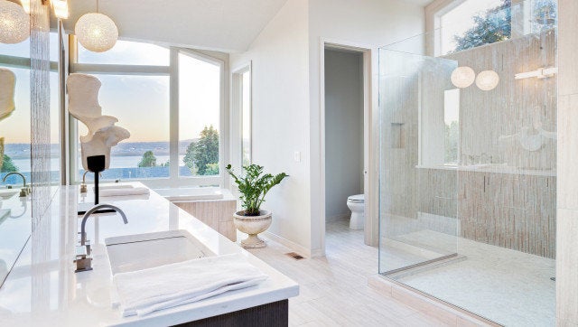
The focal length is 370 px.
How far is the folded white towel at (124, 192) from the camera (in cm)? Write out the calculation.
Edge pixels: (99, 192), (149, 191)
True span ≈ 34.6 cm
Apparent span = sqrt((149 - 99)^2 + (192 - 191)^2) = 50 px
Depth = focal length * true span / apparent span = 370 * 34.6 / 50 = 256.0 cm
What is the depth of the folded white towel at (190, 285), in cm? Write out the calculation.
Edge pixels: (116, 297), (262, 271)
True span ≈ 34.2 cm
Apparent span = sqrt((262 - 116)^2 + (297 - 271)^2) = 148 px
Depth = focal length * true span / apparent span = 370 * 34.2 / 148 = 85.5 cm
